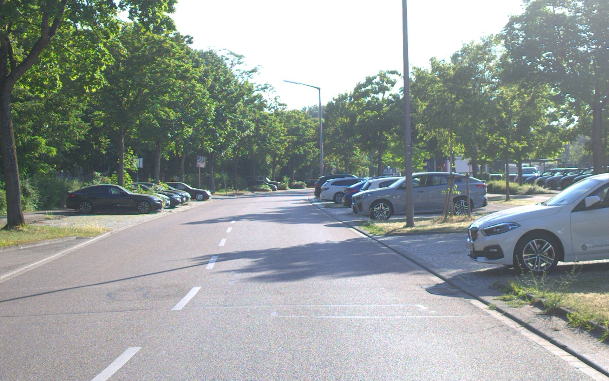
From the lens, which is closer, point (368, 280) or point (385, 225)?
point (368, 280)

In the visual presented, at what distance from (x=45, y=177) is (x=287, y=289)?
44.5 metres

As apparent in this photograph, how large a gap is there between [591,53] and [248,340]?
26281 millimetres

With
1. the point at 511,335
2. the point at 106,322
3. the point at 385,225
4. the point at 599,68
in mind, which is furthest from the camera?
the point at 599,68

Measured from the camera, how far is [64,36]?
33.5 meters

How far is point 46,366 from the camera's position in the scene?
942 centimetres

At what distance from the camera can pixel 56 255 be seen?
24.5 metres

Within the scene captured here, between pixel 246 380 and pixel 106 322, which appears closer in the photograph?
pixel 246 380

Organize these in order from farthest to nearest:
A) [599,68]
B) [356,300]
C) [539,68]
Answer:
[599,68]
[539,68]
[356,300]

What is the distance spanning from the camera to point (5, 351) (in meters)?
10.6

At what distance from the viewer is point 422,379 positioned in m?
8.47

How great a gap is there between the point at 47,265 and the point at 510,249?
10.5 meters

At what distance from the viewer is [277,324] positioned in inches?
466

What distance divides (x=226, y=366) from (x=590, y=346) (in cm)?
341

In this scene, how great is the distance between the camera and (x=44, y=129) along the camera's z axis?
58697 mm

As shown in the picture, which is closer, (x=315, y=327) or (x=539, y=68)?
(x=315, y=327)

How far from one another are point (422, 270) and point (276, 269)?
8.48 ft

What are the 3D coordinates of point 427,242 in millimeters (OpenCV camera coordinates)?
(2941, 1306, 25608)

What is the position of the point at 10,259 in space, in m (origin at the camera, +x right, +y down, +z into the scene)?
(-6.20, 1.55, 23.10)

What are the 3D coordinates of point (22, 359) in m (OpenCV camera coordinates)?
(-2.54, 1.56, 9.88)

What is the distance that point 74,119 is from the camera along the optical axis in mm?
61060

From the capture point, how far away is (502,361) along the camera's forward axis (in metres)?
9.37

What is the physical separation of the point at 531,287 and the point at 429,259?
6.15 metres
